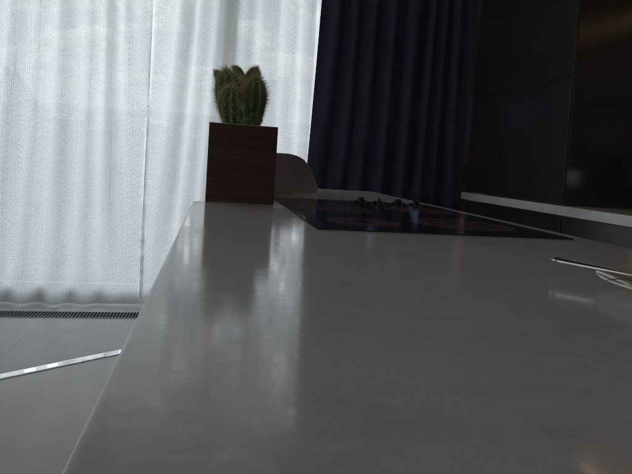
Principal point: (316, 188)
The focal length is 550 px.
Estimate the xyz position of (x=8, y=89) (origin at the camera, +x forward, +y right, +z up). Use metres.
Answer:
(2.88, -1.62, 0.52)

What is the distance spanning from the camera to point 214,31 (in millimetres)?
3131

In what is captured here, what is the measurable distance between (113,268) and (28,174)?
68cm

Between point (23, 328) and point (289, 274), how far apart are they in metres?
2.53

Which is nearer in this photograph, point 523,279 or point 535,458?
point 535,458

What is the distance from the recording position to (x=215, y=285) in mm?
493

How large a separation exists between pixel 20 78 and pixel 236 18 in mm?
1204

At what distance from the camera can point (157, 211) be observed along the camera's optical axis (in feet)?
10.2

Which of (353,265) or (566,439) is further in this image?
(353,265)

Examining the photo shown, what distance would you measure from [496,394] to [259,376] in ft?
0.41

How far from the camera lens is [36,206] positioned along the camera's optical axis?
2.97 meters

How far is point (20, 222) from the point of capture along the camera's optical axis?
117 inches

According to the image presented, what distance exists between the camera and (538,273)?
0.66m

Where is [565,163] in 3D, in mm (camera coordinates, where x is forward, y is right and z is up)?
(2381, 1090, 110)

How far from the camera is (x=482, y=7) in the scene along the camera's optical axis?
3219mm

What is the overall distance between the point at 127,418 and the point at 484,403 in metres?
0.17

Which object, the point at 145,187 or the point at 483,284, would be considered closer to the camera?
the point at 483,284

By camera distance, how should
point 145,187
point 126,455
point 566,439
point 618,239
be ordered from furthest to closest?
point 145,187 > point 618,239 > point 566,439 > point 126,455

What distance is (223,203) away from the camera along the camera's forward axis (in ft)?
4.54

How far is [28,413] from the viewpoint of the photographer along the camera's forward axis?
0.49 meters

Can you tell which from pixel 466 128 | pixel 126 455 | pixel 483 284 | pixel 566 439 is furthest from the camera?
pixel 466 128

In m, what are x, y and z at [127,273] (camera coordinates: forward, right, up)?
(3.08, -1.06, -0.48)

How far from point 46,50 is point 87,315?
145cm
